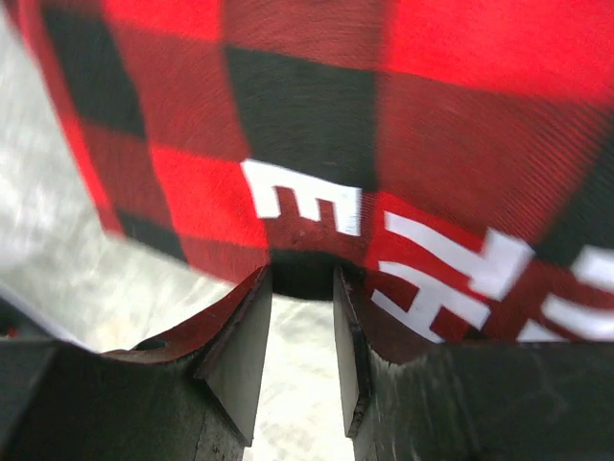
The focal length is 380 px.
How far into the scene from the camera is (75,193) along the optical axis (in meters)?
0.223

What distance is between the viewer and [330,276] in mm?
149

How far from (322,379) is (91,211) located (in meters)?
0.167

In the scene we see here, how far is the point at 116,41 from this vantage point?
0.133 m

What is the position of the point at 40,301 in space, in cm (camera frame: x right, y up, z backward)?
(-25.3, -6.7, -34.4)

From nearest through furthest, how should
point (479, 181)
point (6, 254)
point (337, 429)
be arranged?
point (479, 181)
point (337, 429)
point (6, 254)

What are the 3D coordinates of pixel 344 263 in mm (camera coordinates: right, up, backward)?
(11, -13, -142)

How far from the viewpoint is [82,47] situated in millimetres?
143

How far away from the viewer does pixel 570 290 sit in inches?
4.03

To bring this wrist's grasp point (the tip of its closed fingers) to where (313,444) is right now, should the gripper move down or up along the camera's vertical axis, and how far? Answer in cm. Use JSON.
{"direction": "down", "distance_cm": 11.6}

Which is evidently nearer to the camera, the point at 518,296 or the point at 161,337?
the point at 161,337

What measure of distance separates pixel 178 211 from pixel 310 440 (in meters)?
0.163

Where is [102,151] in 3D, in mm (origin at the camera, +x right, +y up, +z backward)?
(-99, 36, -174)

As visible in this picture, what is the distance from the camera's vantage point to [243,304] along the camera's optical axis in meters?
0.104

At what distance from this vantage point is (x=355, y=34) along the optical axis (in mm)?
98

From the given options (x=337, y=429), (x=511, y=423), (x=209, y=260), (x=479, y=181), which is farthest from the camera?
(x=337, y=429)

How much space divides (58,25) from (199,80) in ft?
0.221

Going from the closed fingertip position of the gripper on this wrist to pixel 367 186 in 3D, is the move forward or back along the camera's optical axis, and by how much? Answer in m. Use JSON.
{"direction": "back", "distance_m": 0.029}

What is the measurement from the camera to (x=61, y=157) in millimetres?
212

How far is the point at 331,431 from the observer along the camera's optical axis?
0.218 m

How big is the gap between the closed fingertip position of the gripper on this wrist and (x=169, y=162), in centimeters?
7.2

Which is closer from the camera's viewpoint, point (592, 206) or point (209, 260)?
point (592, 206)

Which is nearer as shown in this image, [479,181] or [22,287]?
[479,181]

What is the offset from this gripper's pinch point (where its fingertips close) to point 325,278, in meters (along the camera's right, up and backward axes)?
(0.010, -0.001, -0.002)

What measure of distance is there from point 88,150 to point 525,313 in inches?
7.67

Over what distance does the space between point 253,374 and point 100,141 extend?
0.418 feet

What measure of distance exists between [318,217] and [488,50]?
73 millimetres
